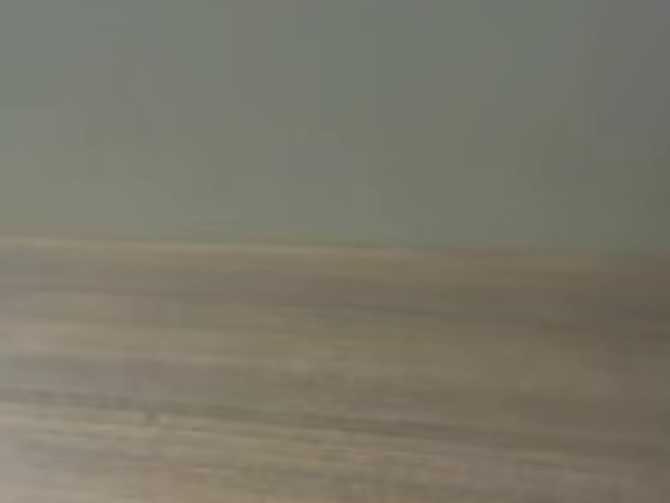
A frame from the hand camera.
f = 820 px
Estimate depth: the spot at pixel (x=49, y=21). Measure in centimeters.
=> approximately 57.9 centimeters
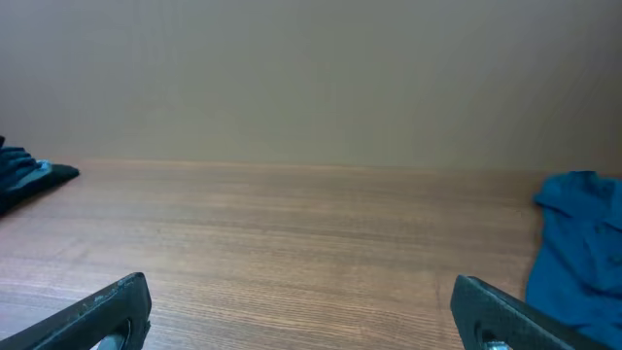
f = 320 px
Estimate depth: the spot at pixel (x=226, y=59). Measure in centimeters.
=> approximately 57.4 centimeters
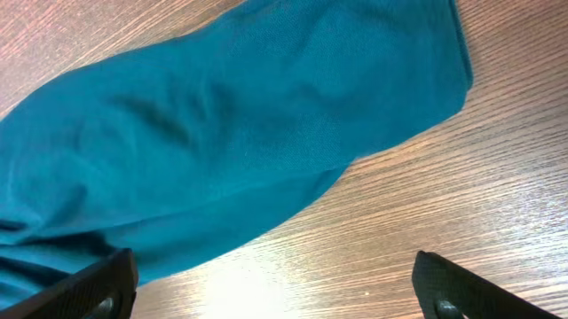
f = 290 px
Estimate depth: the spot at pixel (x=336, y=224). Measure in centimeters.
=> approximately 21.7 centimeters
